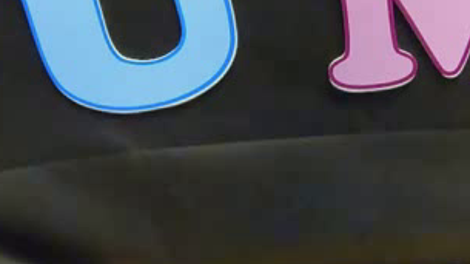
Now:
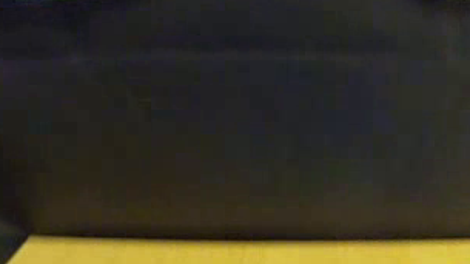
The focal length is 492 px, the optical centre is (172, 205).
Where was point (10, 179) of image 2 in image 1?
[84, 249]
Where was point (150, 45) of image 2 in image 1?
[172, 155]
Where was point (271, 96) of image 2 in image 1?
[257, 183]
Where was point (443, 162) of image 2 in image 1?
[390, 216]
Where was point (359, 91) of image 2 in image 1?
[317, 174]
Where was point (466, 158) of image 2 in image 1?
[407, 211]
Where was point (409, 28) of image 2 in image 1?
[335, 116]
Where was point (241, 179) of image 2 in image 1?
[246, 240]
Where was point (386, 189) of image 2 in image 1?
[351, 239]
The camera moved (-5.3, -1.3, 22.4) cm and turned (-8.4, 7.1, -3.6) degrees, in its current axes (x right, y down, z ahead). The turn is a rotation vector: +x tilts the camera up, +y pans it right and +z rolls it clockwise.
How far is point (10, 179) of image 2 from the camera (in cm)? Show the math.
In image 1: (84, 249)
Lens distortion: too large to triangulate
Depth ≈ 54.9 cm
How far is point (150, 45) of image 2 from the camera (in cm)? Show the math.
In image 1: (172, 155)
Lens distortion: too large to triangulate
Depth ≈ 42.1 cm
